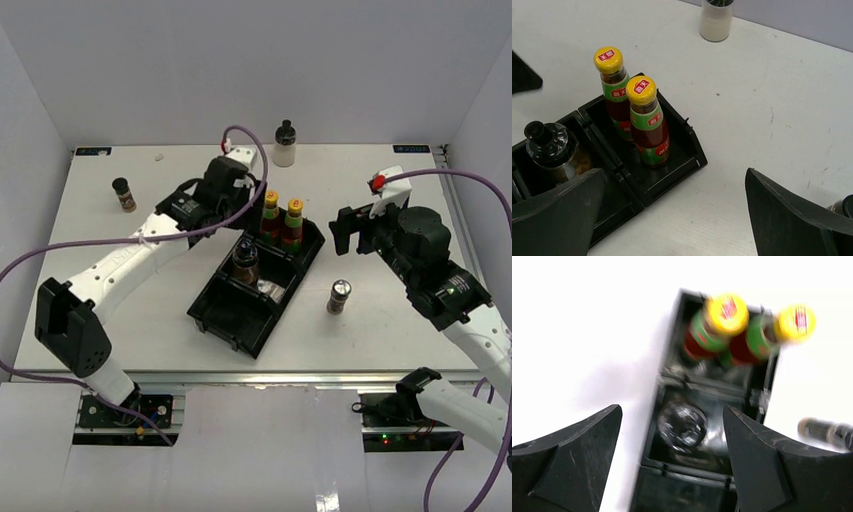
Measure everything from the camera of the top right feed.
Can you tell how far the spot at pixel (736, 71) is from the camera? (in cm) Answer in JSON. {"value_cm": 55.0}
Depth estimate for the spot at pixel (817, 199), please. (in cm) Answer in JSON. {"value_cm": 42.5}
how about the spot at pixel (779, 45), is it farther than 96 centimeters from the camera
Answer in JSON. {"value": false}
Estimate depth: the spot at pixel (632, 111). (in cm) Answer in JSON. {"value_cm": 31.9}
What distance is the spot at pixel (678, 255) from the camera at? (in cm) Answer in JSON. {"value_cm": 38.4}
